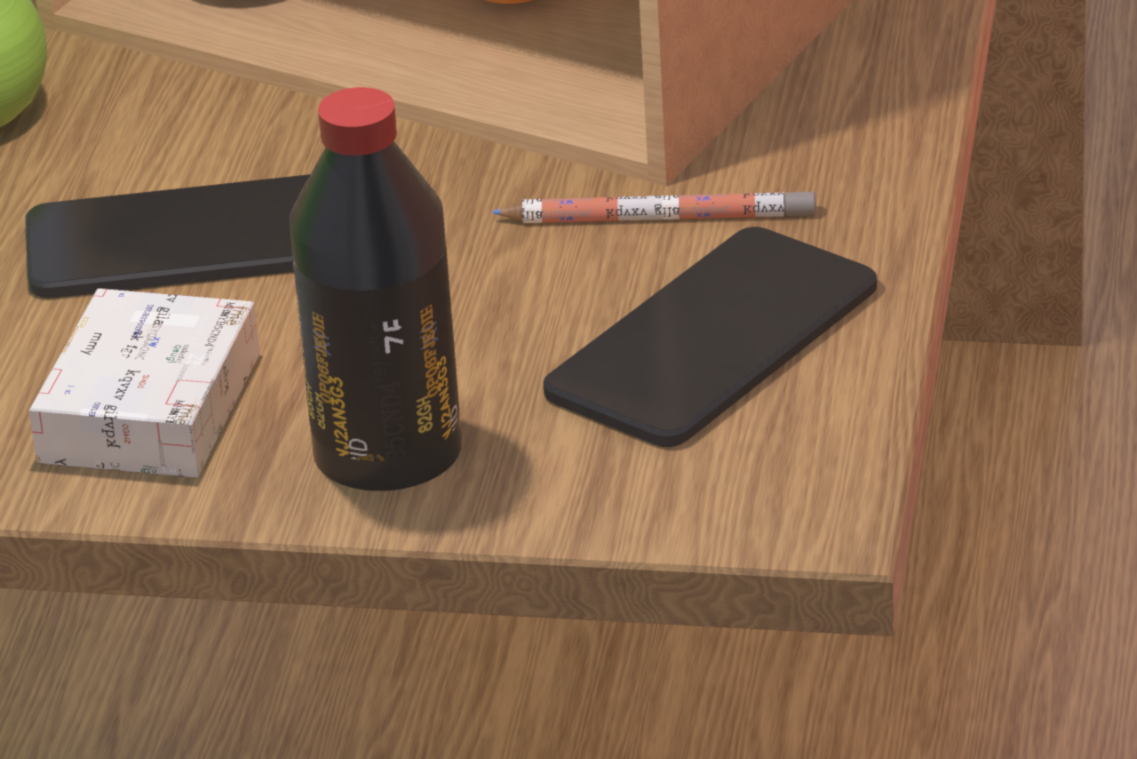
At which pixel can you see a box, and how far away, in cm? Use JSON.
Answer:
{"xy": [145, 383], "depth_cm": 187.5}

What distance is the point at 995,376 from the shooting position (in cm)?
298.1

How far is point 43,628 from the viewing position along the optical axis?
2.810m

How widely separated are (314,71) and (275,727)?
2.293 ft

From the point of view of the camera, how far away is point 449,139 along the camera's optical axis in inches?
81.74

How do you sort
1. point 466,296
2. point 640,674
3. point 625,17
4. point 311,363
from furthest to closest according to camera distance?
point 640,674
point 625,17
point 466,296
point 311,363

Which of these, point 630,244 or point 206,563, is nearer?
point 206,563

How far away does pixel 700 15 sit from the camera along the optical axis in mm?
2020

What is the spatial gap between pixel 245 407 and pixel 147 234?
13.6 cm

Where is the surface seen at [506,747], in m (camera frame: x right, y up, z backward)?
(-0.036, -0.217, -2.690)

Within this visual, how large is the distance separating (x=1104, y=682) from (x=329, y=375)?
0.993 metres

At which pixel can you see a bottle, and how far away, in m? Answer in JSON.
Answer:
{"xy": [374, 304], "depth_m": 1.801}

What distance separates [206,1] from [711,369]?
0.402 m

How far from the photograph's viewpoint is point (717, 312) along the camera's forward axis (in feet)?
6.338

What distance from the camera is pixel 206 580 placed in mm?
1839

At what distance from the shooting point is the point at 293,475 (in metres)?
1.864

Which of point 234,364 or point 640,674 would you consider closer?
point 234,364

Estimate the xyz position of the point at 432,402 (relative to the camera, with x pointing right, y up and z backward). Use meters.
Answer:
(-0.055, -0.009, -1.837)

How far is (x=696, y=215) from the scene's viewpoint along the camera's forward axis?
2.004m
